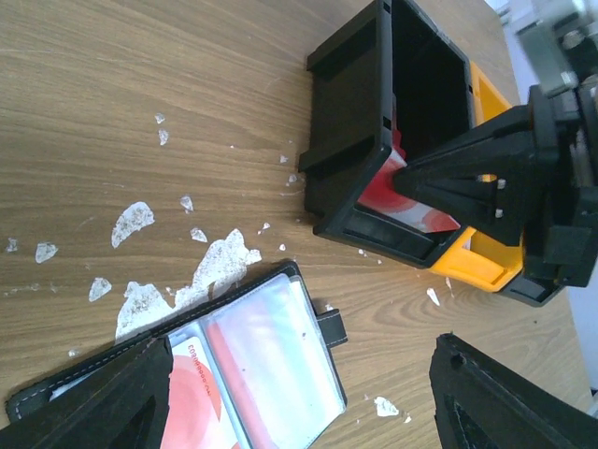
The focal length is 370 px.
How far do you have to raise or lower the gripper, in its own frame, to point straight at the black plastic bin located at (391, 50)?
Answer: Up 0.074 meters
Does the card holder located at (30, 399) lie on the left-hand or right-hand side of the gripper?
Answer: Left
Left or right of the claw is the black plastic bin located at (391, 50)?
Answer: Right
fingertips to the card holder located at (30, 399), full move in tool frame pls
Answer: Left 0.106 meters; down 0.051 meters; forward 0.029 meters
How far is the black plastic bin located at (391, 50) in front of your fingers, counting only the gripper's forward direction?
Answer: 0.183 meters
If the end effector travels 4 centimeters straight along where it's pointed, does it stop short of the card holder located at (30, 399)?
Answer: No
